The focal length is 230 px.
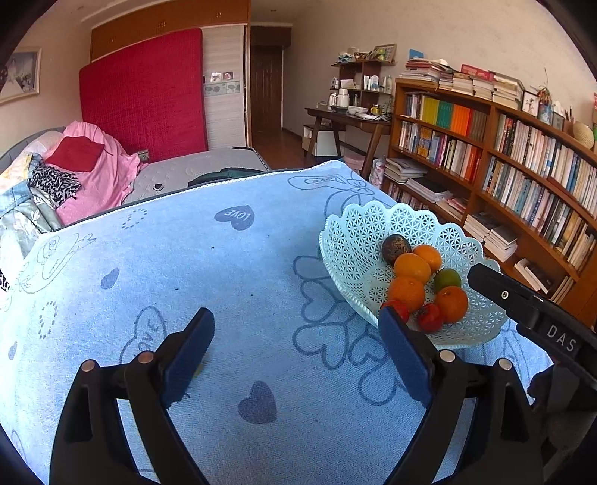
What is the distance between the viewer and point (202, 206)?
0.384m

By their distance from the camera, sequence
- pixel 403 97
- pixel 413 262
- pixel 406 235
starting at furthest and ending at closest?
pixel 403 97 > pixel 406 235 > pixel 413 262

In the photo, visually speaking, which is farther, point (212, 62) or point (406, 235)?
point (212, 62)

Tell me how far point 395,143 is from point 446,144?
1.492 ft

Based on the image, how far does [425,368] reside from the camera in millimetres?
63

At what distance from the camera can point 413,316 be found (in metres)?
0.195

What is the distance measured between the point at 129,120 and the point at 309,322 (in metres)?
3.145

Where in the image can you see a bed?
[74, 175]

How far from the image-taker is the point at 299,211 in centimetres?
35.9

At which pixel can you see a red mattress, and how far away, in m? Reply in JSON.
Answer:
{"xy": [142, 93], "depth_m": 1.835}

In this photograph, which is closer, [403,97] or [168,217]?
[168,217]

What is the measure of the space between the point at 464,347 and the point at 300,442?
5.34 inches

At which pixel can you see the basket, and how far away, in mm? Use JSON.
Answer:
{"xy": [354, 238], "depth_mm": 268}

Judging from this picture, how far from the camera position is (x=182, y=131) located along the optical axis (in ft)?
7.611

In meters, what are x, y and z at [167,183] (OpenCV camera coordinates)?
(-0.866, -0.423, 1.335)

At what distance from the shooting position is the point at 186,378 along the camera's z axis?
72 mm

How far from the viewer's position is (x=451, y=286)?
0.193m

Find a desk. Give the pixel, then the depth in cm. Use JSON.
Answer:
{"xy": [347, 119], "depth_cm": 163.6}

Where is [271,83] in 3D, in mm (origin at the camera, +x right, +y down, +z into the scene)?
(-576, -3714, 4270)

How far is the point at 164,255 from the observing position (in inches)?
10.85

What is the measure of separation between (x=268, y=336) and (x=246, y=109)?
3.376m

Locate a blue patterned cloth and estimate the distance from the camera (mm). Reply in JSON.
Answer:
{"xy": [224, 268], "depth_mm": 262}
